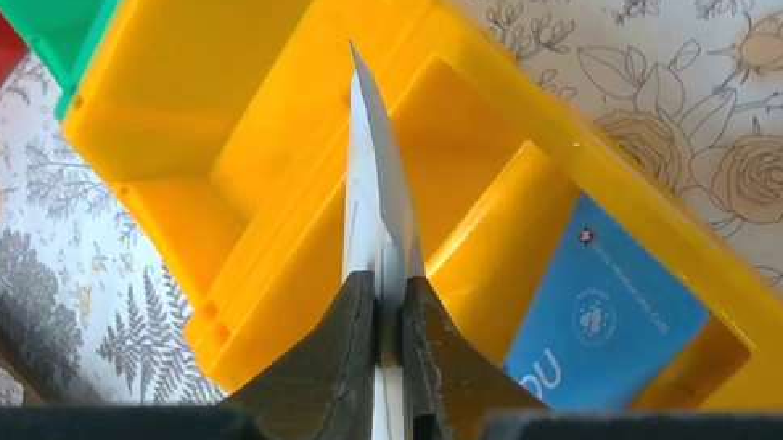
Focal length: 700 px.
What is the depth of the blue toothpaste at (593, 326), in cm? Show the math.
Real span ≈ 3.7 cm
Opposite edges: (542, 278), (651, 380)
Span in pixels = √((651 - 542)² + (380 - 278)²) = 149 px
Depth = focal length · real span / span in pixels = 700 · 3.7 / 149 = 17.4 cm
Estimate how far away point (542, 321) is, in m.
0.180
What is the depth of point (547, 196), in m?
0.237
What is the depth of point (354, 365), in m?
0.095
